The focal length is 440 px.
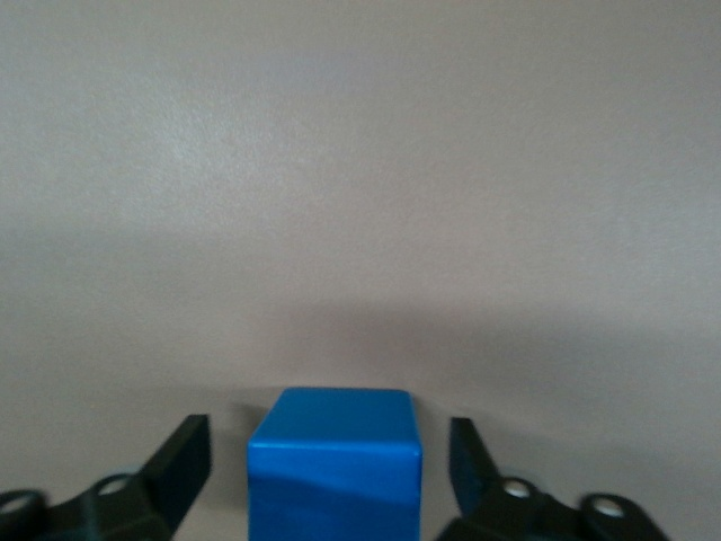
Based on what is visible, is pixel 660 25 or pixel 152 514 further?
pixel 660 25

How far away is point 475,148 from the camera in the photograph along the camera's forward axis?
0.16 metres

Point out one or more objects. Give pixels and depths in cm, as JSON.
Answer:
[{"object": "saturated blue block", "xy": [335, 461], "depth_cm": 12.2}]

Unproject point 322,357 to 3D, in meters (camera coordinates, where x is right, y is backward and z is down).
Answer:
(-0.016, -0.167, 0.033)

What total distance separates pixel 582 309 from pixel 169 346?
0.521 feet

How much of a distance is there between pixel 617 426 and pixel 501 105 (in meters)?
0.13

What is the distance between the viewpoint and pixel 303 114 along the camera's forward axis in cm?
16.3

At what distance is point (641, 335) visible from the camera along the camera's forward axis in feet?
0.53

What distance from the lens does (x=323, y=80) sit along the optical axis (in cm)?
16.2

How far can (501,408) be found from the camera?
6.52 inches

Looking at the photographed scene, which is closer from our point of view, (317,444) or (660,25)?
(317,444)

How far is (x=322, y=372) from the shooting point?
16.7 centimetres

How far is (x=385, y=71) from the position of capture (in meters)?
0.16

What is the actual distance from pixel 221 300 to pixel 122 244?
0.04 meters

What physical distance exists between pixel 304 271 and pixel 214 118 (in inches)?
2.63

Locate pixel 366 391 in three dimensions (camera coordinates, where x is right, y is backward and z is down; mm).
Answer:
(1, -165, 45)

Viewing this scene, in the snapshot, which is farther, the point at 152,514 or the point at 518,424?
the point at 518,424

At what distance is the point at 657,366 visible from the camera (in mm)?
163
